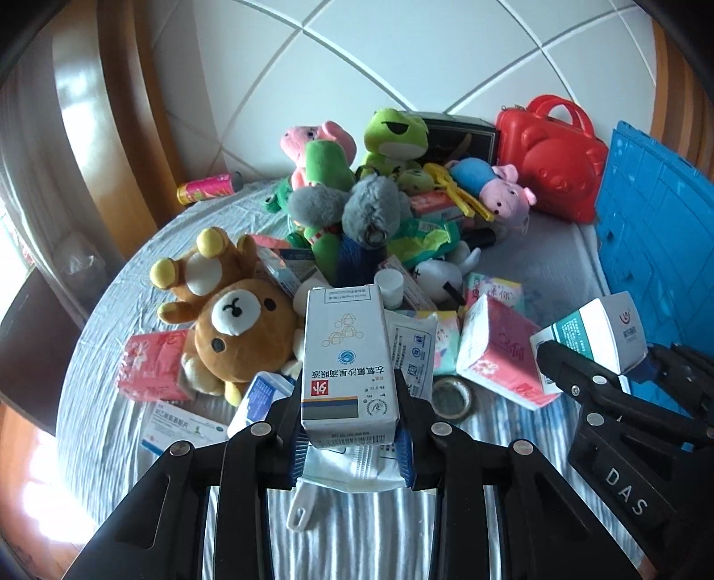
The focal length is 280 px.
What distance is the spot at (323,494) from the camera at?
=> The camera is 22.1 centimetres from the spot at (323,494).
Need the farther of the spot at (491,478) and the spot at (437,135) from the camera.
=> Probably the spot at (437,135).
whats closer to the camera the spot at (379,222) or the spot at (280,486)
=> Pretty sure it's the spot at (280,486).
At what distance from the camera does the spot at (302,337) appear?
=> The spot at (302,337) sits about 27.7 centimetres away.
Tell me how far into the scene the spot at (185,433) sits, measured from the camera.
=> Its depth is about 24.6 centimetres.
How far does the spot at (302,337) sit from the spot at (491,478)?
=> Around 23.4 centimetres.
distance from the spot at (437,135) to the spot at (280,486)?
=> The distance is about 61.1 centimetres.
